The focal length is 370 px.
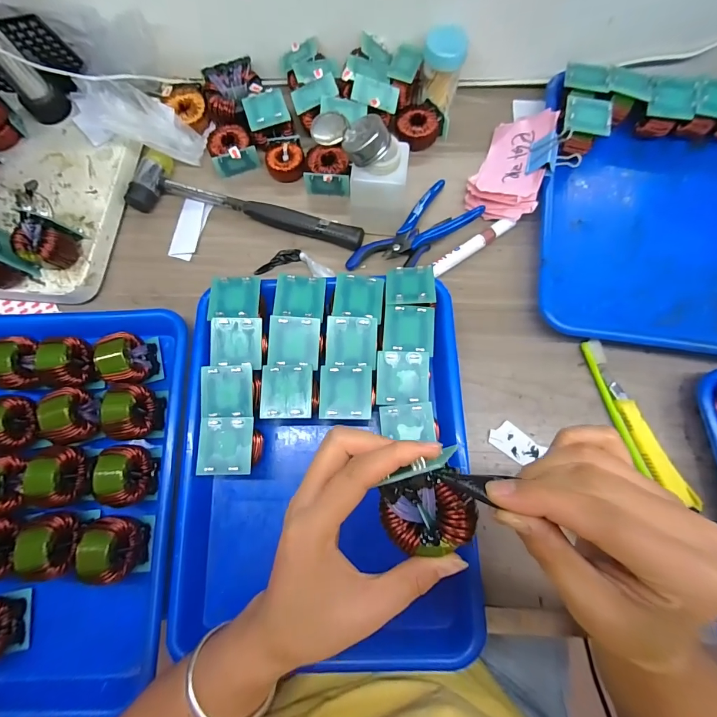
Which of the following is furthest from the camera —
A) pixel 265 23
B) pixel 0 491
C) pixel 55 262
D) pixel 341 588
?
pixel 265 23

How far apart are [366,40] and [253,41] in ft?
0.433

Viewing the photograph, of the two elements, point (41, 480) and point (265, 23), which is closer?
point (41, 480)

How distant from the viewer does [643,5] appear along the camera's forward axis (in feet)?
1.287

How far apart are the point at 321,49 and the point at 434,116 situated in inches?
6.01

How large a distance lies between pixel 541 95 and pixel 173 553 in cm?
62.8

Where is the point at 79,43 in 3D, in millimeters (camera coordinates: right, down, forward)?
(-324, -365, 434)

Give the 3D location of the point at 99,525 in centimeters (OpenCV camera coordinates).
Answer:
(-20.6, 13.3, 29.8)

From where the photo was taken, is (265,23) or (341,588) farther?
(265,23)

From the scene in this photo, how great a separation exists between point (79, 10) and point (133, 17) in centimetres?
7.1

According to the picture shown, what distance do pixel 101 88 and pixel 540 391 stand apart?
1.846 feet

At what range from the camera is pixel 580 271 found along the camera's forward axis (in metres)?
0.404

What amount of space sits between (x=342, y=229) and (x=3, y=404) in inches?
13.79

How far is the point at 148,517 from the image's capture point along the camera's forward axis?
0.334 m

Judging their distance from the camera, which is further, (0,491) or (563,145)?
(563,145)

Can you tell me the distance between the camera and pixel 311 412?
0.318 m

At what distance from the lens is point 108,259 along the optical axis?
1.345 ft

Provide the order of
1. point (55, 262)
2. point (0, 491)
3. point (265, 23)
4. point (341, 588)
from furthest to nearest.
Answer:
point (265, 23), point (55, 262), point (0, 491), point (341, 588)

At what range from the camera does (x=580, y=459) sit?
16.2cm

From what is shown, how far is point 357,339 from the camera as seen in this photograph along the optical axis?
33.3 cm

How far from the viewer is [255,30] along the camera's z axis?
1.389 feet

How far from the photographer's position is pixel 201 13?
15.99 inches

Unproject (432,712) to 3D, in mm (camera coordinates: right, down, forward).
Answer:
(48, 231, 244)
